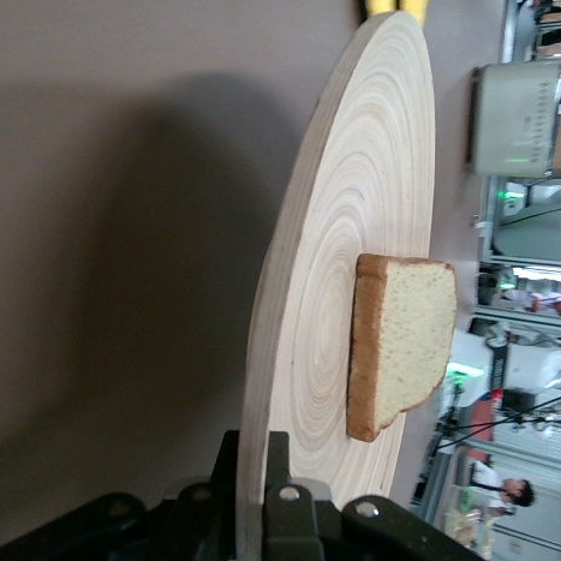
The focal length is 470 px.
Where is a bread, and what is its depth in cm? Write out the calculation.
Position in the image: (405, 306)
Edges: (394, 418), (409, 258)
Apparent span = √((409 − 394)² + (418 − 258)²) = 161 px
True span ≈ 9.0 cm
Depth = focal length × true span ÷ apparent span = 470 × 9.0 ÷ 161 = 26.3 cm
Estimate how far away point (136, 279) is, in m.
0.203
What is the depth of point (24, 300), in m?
0.158
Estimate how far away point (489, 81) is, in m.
0.997
